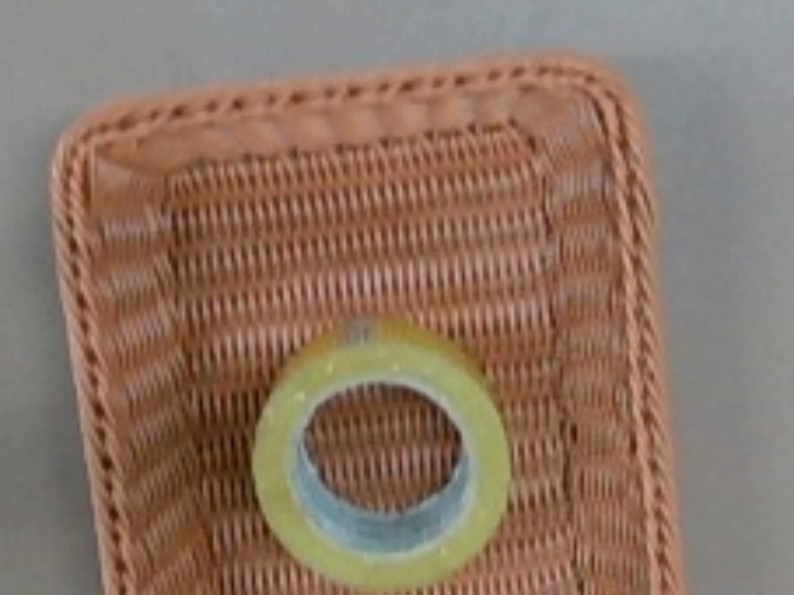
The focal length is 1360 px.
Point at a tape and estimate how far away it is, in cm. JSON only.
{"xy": [362, 547], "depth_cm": 59.2}
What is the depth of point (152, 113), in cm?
56.0
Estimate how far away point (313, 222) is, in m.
0.62
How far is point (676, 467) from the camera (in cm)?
64.1
